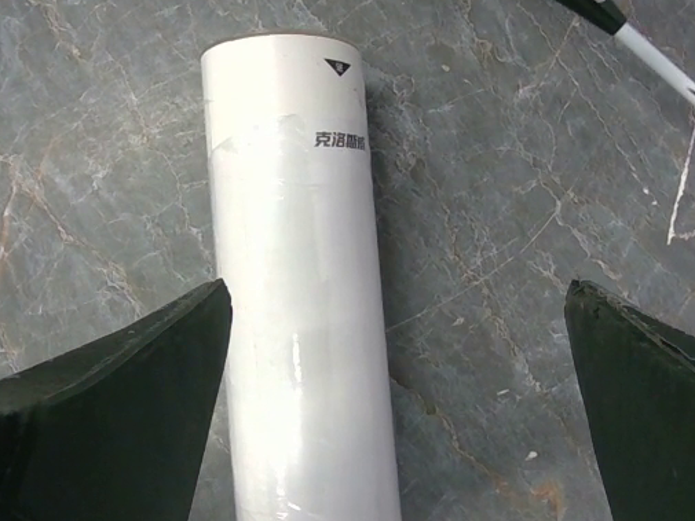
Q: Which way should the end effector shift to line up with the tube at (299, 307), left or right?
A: Left, no doubt.
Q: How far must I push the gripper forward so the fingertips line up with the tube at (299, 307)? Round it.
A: That'd be 0.03 meters.
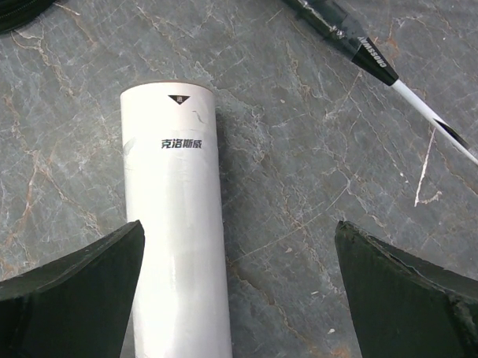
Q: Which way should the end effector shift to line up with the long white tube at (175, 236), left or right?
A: Left, no doubt.
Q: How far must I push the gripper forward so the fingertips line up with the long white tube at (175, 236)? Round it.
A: That'd be 0.03 meters.
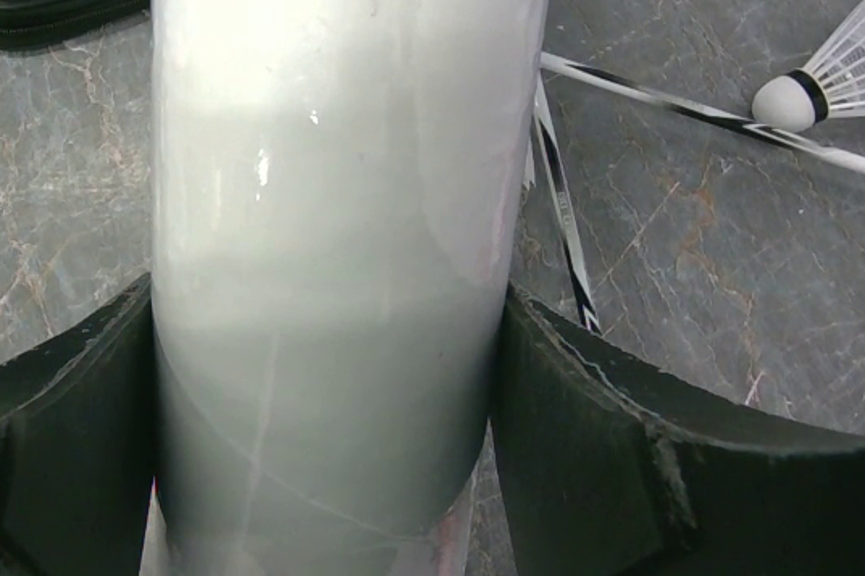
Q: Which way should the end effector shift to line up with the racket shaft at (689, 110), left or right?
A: Right, no doubt.
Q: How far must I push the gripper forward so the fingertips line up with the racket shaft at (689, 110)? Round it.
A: That'd be 0.14 meters.
